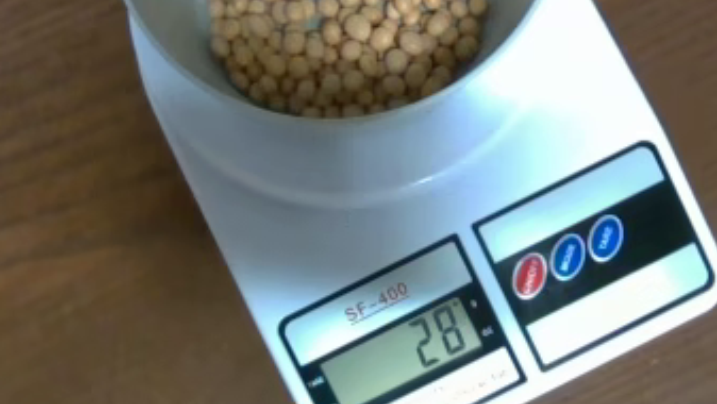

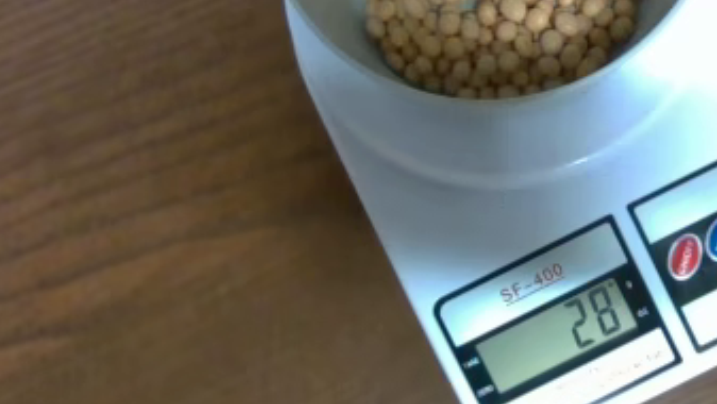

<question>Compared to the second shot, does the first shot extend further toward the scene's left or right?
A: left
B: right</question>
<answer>B: right</answer>
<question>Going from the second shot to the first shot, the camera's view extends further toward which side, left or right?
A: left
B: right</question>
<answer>B: right</answer>
